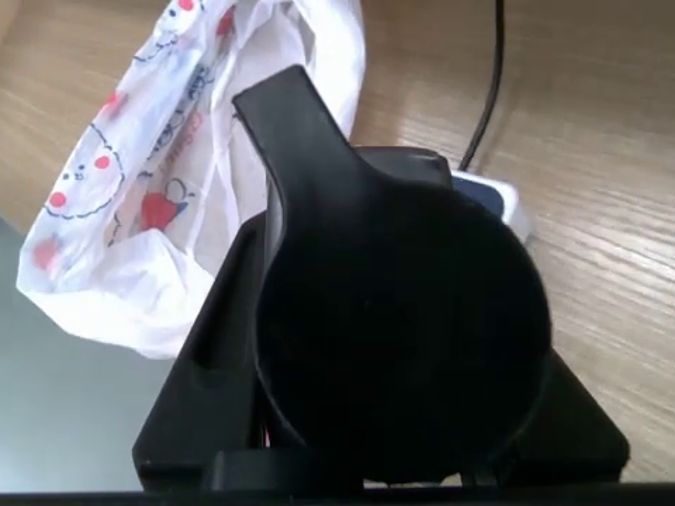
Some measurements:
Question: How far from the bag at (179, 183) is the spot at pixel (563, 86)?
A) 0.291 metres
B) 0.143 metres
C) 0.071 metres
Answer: A

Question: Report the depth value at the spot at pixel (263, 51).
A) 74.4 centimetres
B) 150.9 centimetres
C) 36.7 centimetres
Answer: C

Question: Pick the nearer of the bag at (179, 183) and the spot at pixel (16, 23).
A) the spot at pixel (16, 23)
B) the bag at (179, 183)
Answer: B

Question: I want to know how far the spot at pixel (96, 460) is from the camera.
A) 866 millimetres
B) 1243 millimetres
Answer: B

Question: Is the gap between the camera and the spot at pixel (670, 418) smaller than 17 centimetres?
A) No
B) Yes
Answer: A

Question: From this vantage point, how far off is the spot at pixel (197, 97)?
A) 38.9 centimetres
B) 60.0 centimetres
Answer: A

